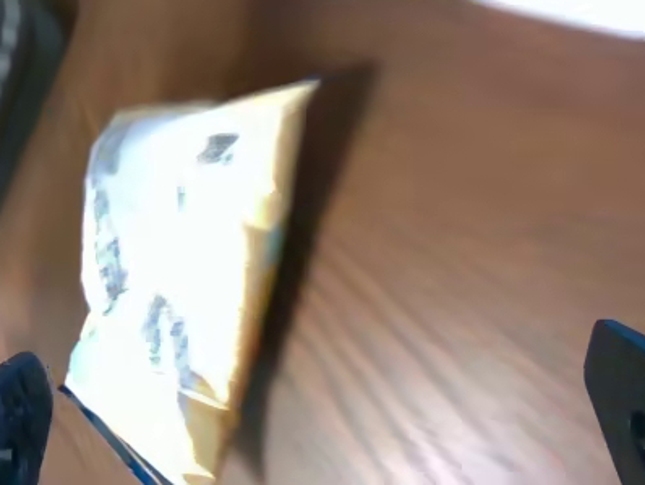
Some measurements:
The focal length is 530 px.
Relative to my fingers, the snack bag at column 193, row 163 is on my left.
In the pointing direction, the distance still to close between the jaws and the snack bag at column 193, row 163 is 15.4 centimeters.
